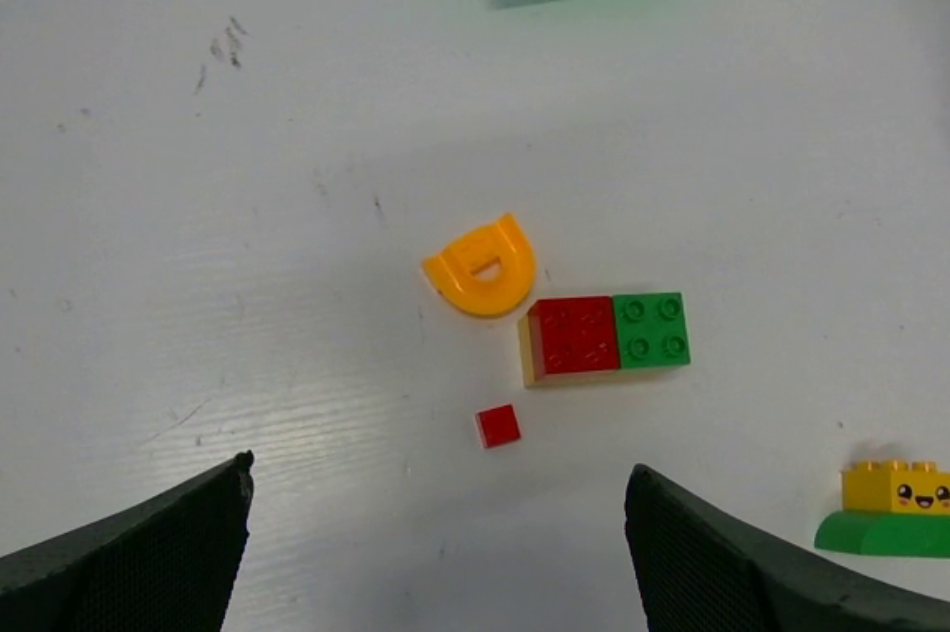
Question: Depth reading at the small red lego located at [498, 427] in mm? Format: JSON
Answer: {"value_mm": 290}

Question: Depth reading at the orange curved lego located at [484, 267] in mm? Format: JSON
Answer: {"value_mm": 301}

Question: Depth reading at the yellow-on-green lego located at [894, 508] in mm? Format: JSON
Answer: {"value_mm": 285}

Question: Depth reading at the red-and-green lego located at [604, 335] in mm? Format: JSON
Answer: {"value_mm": 270}

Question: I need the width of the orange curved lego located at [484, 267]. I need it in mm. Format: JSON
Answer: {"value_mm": 48}

